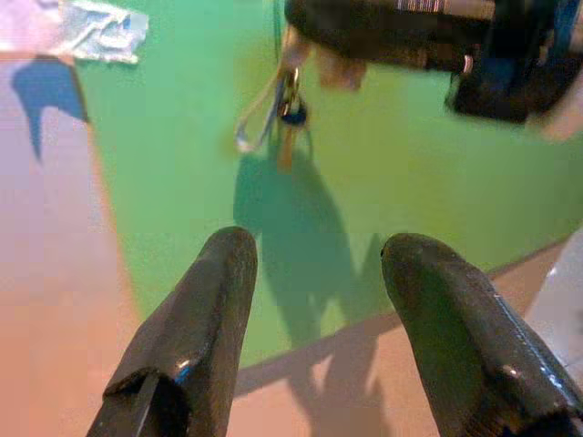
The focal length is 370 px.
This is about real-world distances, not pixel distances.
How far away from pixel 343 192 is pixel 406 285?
185 mm

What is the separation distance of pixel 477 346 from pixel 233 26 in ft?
0.607

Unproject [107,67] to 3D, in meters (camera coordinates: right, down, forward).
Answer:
(-0.086, -0.068, 0.169)

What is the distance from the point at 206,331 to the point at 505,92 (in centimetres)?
12.1

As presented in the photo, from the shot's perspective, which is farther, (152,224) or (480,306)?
(152,224)

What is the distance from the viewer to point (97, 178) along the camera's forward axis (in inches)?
7.44

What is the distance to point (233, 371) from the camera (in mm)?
78

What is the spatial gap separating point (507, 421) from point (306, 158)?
19.7 cm

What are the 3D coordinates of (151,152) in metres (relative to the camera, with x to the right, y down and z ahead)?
(-0.076, -0.034, 0.196)

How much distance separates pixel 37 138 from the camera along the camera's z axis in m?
0.169

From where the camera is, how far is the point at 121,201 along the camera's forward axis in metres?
0.200

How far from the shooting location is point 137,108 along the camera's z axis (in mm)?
184

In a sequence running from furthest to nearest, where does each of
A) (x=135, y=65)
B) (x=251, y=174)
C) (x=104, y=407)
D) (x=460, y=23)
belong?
(x=251, y=174), (x=135, y=65), (x=460, y=23), (x=104, y=407)

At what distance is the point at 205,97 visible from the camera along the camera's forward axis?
0.198 metres

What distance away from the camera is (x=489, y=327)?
62mm

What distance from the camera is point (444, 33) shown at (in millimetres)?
120

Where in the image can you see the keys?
[291,115]

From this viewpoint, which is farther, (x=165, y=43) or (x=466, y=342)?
(x=165, y=43)
